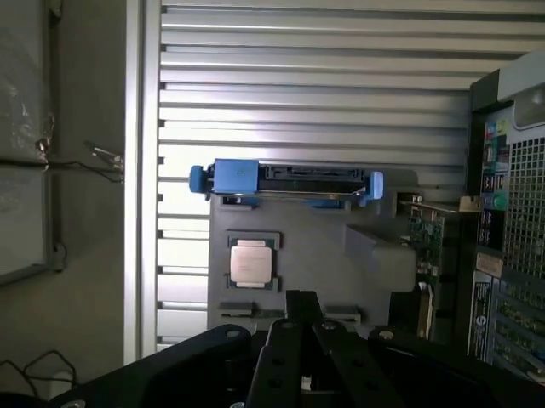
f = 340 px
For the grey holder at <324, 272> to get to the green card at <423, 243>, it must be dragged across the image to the right.
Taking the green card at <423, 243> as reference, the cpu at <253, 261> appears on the left side in the photo.
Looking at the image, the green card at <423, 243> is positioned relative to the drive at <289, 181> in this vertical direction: down.
